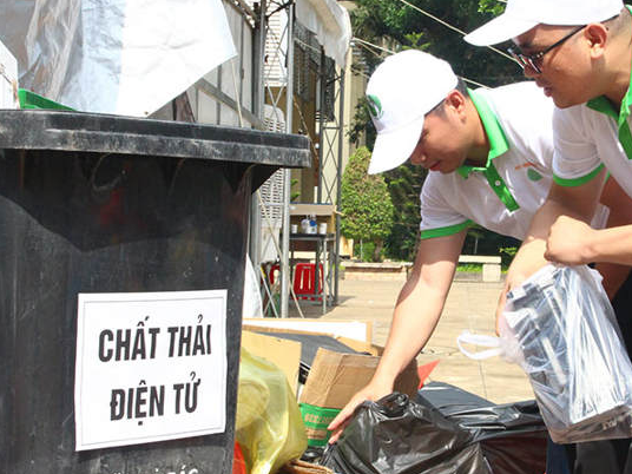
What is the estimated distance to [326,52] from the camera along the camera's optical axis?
10951 mm

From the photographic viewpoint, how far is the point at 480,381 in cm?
614

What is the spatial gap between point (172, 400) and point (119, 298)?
8.7 inches

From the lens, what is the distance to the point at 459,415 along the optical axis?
3383 mm

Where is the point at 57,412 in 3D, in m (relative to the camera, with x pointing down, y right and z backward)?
(0.30, -0.44, -1.66)

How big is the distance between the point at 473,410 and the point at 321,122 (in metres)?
10.9

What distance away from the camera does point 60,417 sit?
167 cm

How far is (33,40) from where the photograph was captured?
314cm

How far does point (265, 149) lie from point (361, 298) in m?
12.2

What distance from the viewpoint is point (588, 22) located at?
2.10 metres

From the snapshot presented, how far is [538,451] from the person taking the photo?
3.08m

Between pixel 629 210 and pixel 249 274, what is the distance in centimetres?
365

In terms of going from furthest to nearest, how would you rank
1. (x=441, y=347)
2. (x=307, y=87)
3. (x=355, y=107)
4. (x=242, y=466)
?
(x=355, y=107) → (x=307, y=87) → (x=441, y=347) → (x=242, y=466)

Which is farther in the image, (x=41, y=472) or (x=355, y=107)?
(x=355, y=107)

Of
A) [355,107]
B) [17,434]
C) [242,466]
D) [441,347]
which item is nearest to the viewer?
[17,434]

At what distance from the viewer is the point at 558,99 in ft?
7.24

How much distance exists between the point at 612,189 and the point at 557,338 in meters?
0.77

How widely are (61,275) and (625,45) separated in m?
1.34

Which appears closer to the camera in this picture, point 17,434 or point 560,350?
point 17,434

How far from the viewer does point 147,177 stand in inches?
68.6

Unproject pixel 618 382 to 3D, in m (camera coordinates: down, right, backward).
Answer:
(0.35, 0.72, -2.24)

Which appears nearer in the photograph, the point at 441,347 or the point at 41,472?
the point at 41,472

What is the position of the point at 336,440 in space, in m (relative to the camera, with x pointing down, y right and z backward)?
(0.58, 0.06, -2.76)
